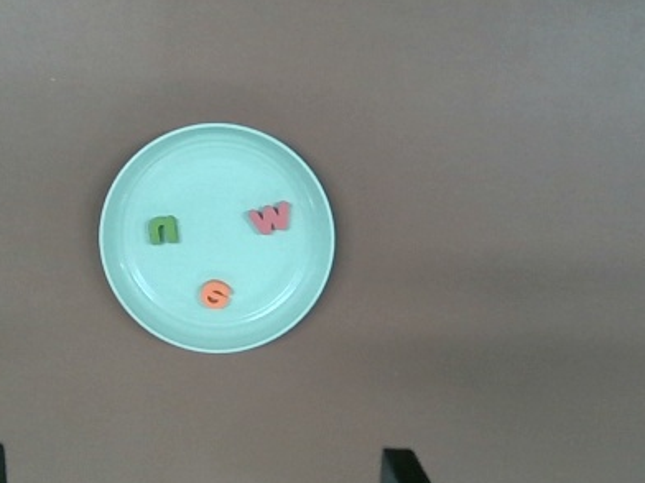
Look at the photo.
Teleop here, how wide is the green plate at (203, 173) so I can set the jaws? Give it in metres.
About 0.199 metres.

